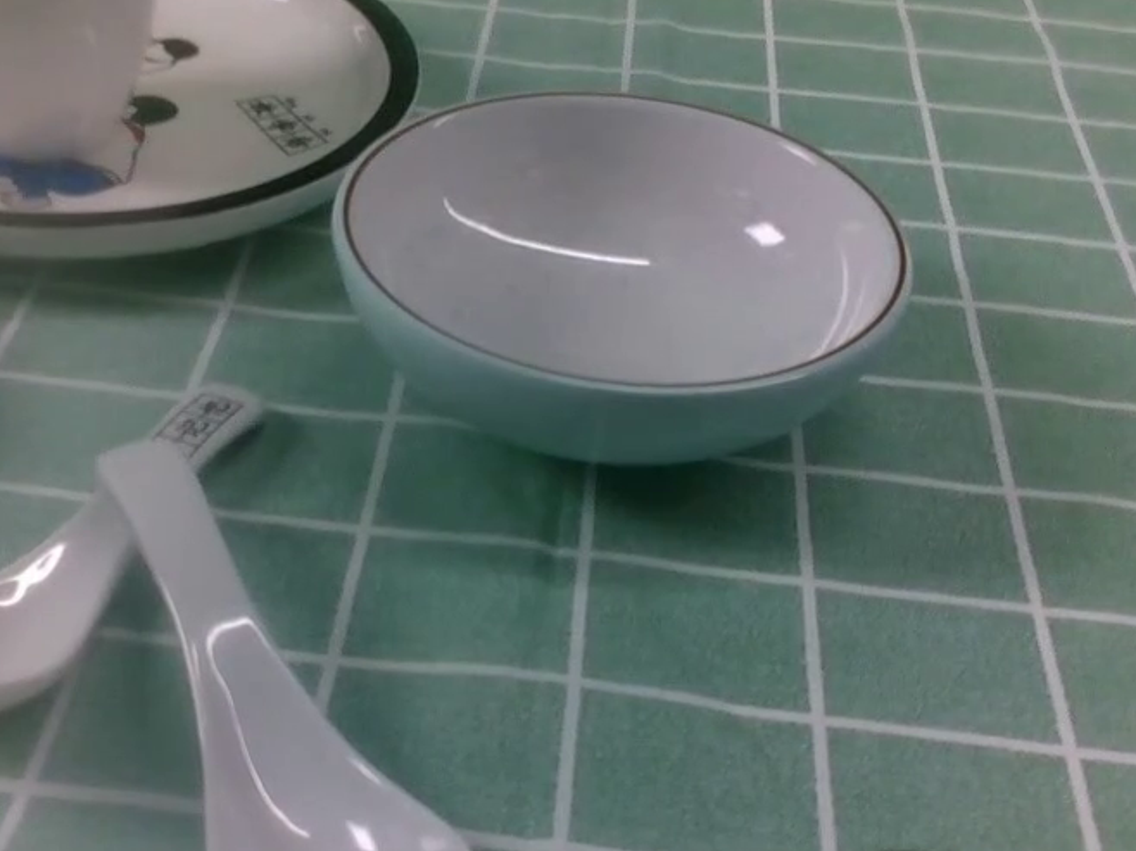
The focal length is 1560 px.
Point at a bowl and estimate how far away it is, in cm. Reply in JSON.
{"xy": [625, 268], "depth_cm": 42.1}
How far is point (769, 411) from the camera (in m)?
0.317
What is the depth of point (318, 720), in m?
0.278
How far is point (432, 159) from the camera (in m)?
0.376
